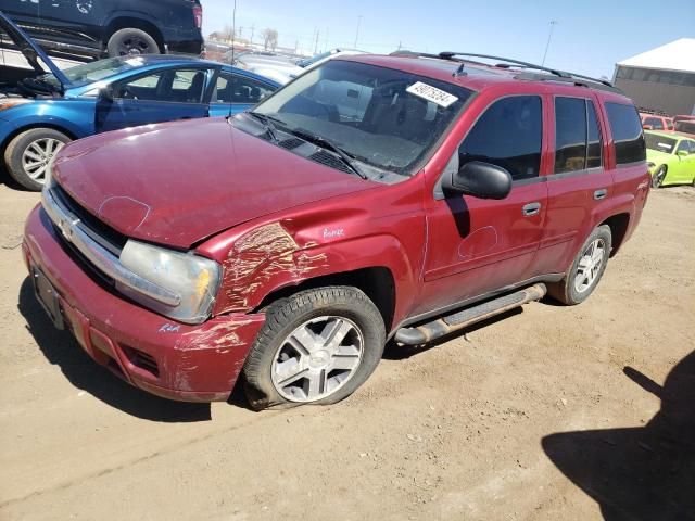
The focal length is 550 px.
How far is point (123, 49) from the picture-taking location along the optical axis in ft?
33.3

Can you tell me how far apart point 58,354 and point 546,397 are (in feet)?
9.99

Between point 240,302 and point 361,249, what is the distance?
2.16 ft

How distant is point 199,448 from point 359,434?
0.84 metres

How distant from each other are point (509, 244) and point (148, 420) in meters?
2.41

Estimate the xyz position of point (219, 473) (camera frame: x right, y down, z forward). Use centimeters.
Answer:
(-59, 99, 256)

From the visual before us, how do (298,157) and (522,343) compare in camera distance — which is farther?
(522,343)

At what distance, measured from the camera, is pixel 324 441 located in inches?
113

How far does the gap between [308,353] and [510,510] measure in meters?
1.24

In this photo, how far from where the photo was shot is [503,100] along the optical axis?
3398mm

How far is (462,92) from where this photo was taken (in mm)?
3307

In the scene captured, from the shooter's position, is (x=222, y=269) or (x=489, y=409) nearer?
(x=222, y=269)

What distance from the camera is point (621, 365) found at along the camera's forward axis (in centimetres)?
426

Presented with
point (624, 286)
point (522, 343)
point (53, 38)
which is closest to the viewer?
point (522, 343)

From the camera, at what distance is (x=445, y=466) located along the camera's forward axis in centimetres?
286

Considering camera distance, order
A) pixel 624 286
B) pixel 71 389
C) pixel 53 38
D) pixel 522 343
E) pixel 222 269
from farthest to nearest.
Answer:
pixel 53 38 → pixel 624 286 → pixel 522 343 → pixel 71 389 → pixel 222 269

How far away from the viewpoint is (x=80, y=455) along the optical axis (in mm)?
2543

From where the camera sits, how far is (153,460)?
2574 mm

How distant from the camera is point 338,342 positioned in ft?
9.66

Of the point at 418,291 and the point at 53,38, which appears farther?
the point at 53,38

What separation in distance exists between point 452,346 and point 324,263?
6.03 feet

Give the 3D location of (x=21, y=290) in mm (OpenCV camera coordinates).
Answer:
(-2246, 206, 3803)

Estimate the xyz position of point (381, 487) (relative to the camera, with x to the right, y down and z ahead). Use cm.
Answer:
(16, 108, 263)
